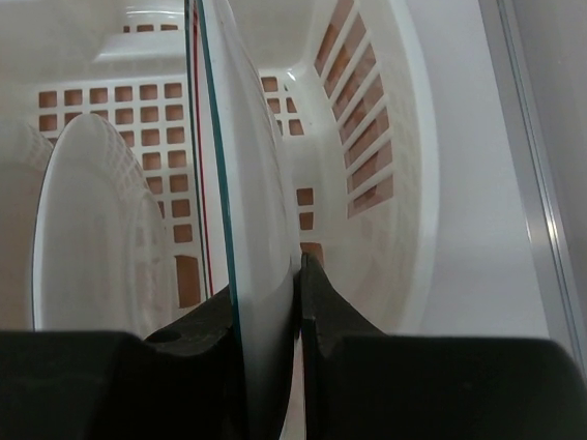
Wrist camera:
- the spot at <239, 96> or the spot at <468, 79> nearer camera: The spot at <239, 96>.
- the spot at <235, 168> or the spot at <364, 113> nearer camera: The spot at <235, 168>.
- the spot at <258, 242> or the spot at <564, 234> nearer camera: The spot at <258, 242>.
